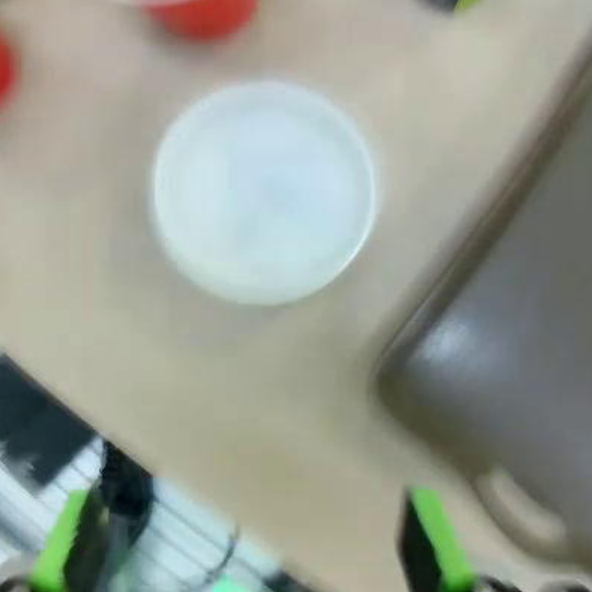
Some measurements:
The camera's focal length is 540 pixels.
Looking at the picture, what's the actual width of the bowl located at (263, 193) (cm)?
Approximately 13.3 cm.

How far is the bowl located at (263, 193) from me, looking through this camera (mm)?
Approximately 307 mm.

